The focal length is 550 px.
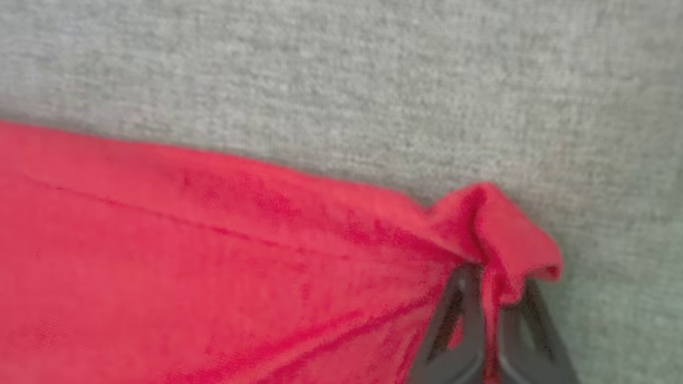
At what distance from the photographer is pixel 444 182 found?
0.290ft

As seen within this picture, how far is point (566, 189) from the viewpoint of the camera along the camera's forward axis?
0.264 ft

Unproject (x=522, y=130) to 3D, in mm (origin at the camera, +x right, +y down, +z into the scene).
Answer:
(28, -10, 83)

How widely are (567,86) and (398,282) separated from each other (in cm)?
4.2

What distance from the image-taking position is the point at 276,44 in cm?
10.0

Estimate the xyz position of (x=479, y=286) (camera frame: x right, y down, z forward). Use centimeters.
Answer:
(2.1, 1.5, 8.4)

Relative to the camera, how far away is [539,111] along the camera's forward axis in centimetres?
8.2

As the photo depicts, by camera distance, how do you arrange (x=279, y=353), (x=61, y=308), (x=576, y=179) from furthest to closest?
1. (x=61, y=308)
2. (x=279, y=353)
3. (x=576, y=179)

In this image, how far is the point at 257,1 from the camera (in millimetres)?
101

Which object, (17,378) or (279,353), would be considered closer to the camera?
(279,353)

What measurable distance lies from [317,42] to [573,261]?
5.5 centimetres

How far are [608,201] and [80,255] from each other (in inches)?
3.92

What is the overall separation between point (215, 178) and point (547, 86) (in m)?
0.059

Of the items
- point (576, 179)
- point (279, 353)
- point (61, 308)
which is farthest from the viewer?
point (61, 308)

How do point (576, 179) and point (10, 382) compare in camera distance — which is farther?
point (10, 382)

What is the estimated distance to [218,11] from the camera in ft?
0.340

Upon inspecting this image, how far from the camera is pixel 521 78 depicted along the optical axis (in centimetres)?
8.2

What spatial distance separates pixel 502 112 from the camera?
0.084 metres

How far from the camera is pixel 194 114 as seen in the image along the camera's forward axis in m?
0.107

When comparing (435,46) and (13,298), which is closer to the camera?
(435,46)

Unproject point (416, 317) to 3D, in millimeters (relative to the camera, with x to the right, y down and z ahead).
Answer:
(13, 21, 92)

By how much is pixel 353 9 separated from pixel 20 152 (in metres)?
0.072
